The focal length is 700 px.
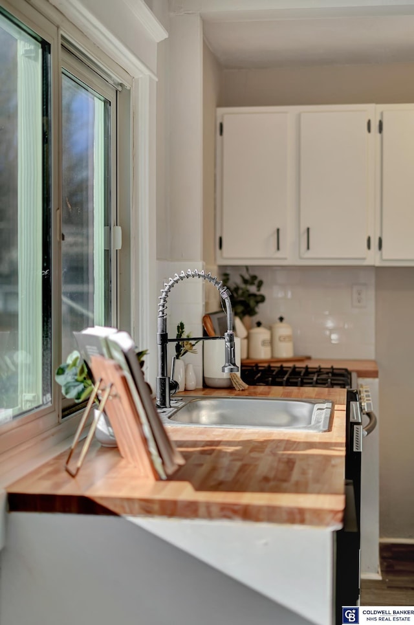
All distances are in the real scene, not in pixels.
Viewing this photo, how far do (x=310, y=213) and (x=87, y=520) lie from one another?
2475 mm

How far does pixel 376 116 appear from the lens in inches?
142

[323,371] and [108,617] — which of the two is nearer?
[108,617]

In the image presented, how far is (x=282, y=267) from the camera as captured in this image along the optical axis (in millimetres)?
4043

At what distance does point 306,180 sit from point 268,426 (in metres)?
1.68

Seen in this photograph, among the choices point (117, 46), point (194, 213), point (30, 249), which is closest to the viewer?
point (30, 249)

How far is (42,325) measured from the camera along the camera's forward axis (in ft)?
6.34

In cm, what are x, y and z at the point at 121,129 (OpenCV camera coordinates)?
(-32, -69, 264)

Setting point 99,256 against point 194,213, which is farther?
point 194,213

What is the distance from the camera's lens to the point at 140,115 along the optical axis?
269cm

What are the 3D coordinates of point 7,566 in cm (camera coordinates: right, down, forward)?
(-44, 56, 154)

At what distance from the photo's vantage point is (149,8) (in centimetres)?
271

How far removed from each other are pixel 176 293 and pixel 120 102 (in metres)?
0.87

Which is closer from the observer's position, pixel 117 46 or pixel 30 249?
pixel 30 249

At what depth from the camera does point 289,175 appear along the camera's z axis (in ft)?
12.0

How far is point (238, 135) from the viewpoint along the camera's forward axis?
3.66 metres

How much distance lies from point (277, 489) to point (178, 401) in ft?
3.77

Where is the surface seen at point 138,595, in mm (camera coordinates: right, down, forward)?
(-147, 611, 1505)

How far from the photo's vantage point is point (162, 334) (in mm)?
2311

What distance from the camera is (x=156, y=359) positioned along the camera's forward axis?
281 centimetres

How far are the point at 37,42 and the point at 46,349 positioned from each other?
0.84m

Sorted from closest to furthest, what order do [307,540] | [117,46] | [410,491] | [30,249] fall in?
[307,540] → [30,249] → [117,46] → [410,491]

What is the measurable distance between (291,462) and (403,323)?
243 cm
